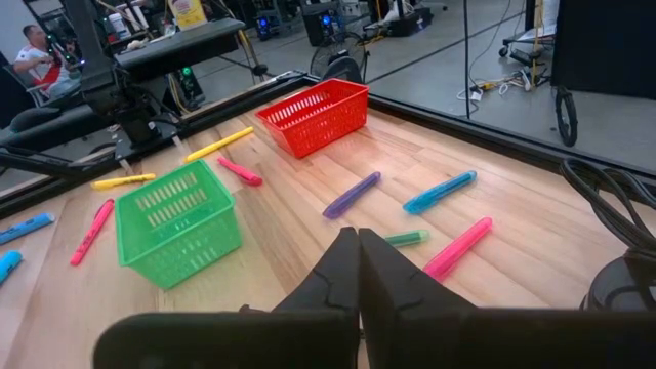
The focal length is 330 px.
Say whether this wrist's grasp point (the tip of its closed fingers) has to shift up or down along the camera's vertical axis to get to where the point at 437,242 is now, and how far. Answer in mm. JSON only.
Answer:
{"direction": "down", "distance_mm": 30}

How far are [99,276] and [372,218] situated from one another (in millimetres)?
319

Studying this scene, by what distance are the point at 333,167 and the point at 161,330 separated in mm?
409

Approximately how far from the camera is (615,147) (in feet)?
5.226

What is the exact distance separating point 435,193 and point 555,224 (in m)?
0.104

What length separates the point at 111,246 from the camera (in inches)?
16.73

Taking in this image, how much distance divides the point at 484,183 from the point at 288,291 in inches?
8.72

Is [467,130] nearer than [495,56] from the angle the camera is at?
Yes

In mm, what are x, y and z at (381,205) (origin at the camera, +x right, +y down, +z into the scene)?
(60, 20, 351)

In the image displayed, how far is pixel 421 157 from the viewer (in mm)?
407

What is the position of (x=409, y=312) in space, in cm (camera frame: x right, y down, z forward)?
(1.5, 2.2, 5.8)

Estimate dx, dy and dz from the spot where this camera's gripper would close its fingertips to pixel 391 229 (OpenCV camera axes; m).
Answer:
(0.053, 0.022, 0.210)

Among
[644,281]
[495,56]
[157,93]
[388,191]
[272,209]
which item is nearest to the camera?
[644,281]

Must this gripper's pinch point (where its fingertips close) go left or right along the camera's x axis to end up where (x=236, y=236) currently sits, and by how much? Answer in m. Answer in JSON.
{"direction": "left", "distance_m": 0.099}

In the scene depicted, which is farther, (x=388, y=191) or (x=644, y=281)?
(x=388, y=191)

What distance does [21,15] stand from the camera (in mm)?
4011

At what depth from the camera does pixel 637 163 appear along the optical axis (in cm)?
147.1

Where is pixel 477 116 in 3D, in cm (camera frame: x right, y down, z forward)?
(103.2, -47.9, 222.8)

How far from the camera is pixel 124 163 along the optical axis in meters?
0.639

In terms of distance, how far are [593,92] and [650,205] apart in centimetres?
236.3

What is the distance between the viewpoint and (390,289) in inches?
2.59

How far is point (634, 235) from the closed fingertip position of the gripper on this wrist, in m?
0.203

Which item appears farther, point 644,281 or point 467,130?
point 467,130

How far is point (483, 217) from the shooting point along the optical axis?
29.9 cm

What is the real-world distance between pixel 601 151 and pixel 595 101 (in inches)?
22.18

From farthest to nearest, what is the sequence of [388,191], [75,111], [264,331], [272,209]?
[75,111] → [272,209] → [388,191] → [264,331]

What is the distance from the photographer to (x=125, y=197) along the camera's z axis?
39.0 centimetres
